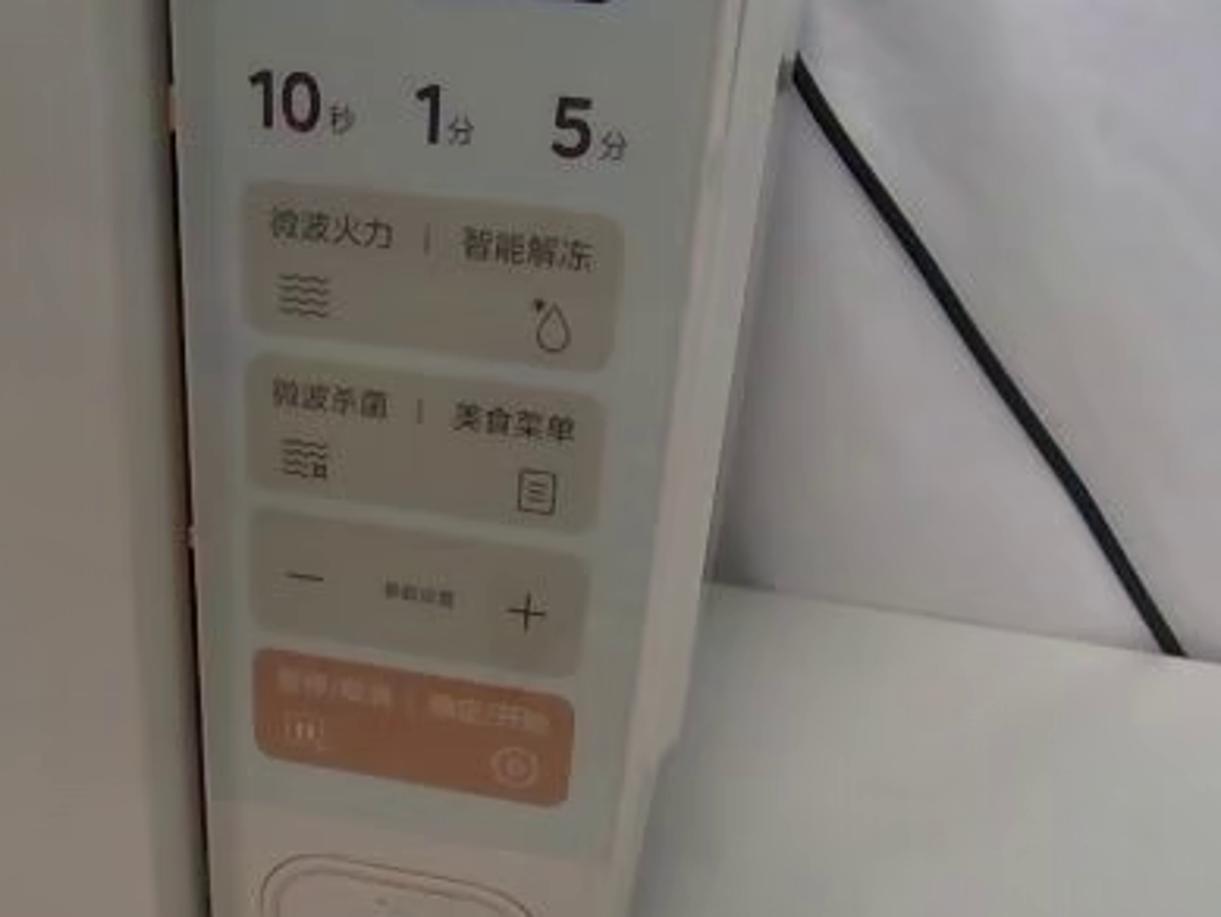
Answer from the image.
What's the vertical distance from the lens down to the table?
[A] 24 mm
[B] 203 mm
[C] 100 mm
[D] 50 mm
B
